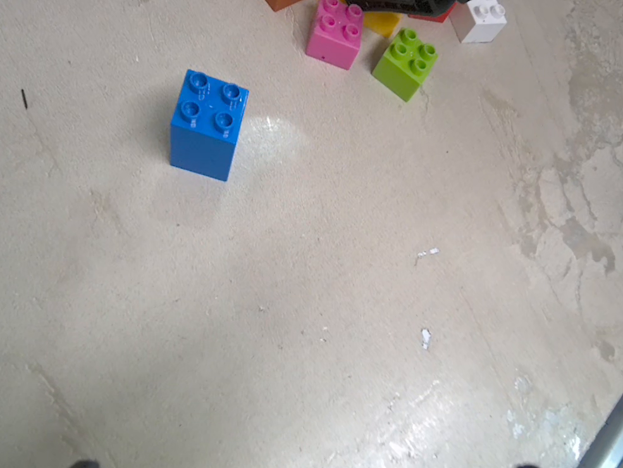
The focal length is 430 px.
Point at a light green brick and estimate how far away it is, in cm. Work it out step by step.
Pixel: (409, 59)
Opposite edges: (388, 88), (421, 42)
Apparent size = sqrt((421 - 388)^2 + (88 - 42)^2) = 57 px
Physical size ≈ 3.6 cm
Distance = focal length * physical size / apparent size = 430 * 3.6 / 57 = 27.2 cm
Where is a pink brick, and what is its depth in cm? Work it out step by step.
Pixel: (333, 45)
Opposite edges: (312, 25), (360, 38)
Apparent size = sqrt((360 - 312)^2 + (38 - 25)^2) = 50 px
Physical size ≈ 3.1 cm
Distance = focal length * physical size / apparent size = 430 * 3.1 / 50 = 26.7 cm
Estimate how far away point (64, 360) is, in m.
0.185
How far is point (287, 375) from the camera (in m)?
0.212
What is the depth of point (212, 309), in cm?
21.1
